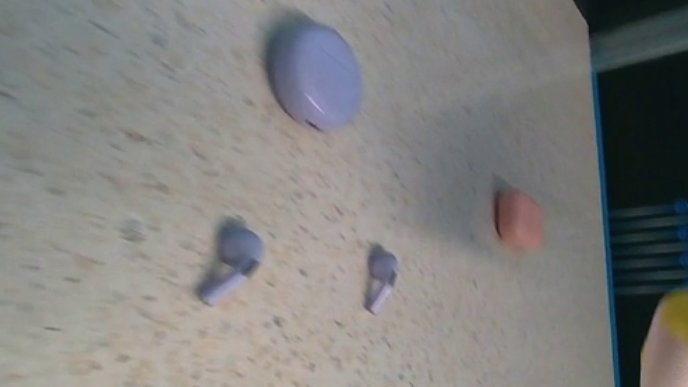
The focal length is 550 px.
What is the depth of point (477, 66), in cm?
43.6
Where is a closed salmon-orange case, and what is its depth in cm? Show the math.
Location: (519, 218)
Edge pixels: (519, 190), (519, 247)
Apparent size = 247 - 190 = 57 px
True size ≈ 4.5 cm
Distance = focal length · true size / apparent size = 550 · 4.5 / 57 = 43.4 cm
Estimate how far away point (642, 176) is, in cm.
77.3
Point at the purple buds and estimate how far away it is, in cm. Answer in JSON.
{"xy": [240, 246], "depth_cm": 20.7}
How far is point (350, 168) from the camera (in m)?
0.282
